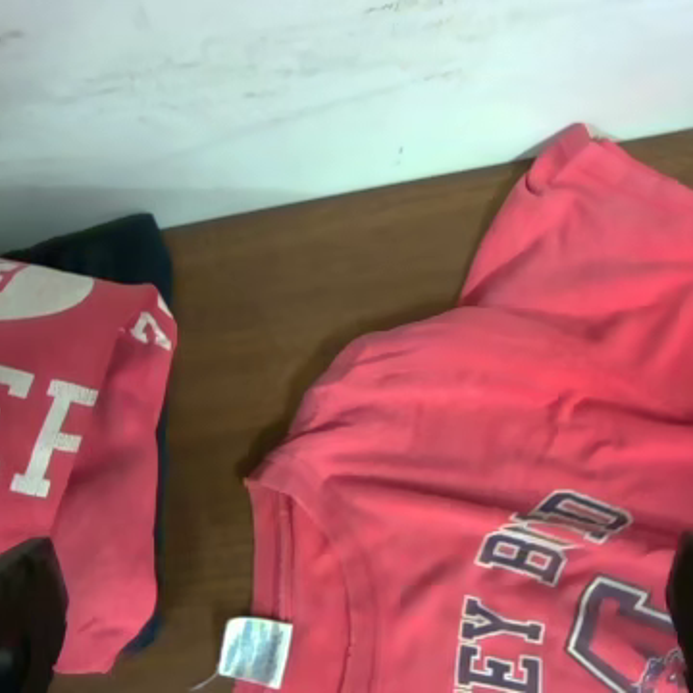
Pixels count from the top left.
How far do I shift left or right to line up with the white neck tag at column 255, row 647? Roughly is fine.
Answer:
Left by 64 millimeters.
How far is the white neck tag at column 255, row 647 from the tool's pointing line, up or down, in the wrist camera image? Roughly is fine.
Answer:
Down by 226 millimeters.
